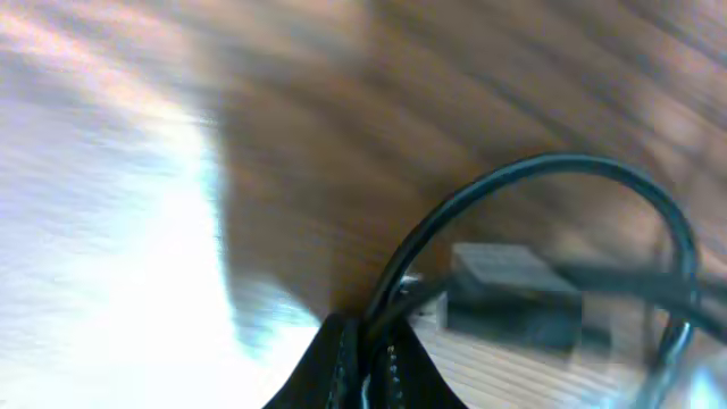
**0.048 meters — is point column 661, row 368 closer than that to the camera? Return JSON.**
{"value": false}

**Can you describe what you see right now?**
I see a dark cable curving in a loop near a blurry grey, box-shaped object, above a brown wood-like surface with a bright glare on the left.

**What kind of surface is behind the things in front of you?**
A brown, wood-like surface

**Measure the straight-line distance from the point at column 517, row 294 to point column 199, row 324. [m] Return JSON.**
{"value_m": 0.081}

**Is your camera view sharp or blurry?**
Mostly blurry, with bright glare

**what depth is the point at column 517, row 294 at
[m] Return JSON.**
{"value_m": 0.095}

